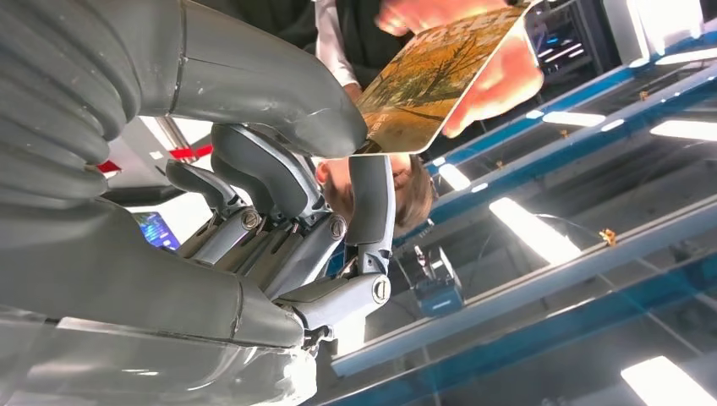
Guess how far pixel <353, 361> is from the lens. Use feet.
8 feet

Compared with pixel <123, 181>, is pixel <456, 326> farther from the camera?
Yes

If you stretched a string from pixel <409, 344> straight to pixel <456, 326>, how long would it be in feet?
1 foot

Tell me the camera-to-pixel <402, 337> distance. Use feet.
8 feet

